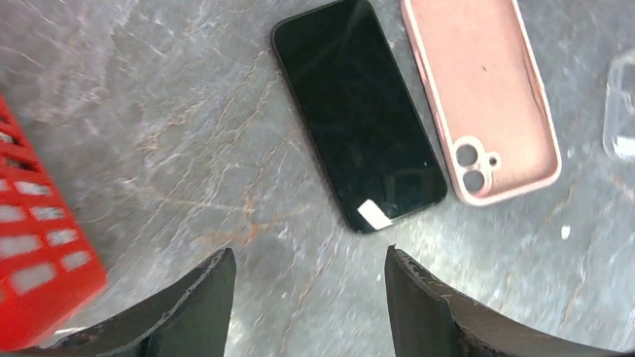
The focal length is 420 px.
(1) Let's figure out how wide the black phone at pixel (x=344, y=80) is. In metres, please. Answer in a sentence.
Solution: The width across the black phone at pixel (x=344, y=80) works out to 0.069 m.
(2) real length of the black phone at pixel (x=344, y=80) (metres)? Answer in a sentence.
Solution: The actual length of the black phone at pixel (x=344, y=80) is close to 0.145 m.
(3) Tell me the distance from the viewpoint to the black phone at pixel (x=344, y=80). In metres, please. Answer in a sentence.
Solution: The z-distance from the camera to the black phone at pixel (x=344, y=80) is 0.270 m.
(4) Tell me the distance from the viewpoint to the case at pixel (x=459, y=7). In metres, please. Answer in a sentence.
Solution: From where the picture was taken, the case at pixel (x=459, y=7) is about 0.283 m away.
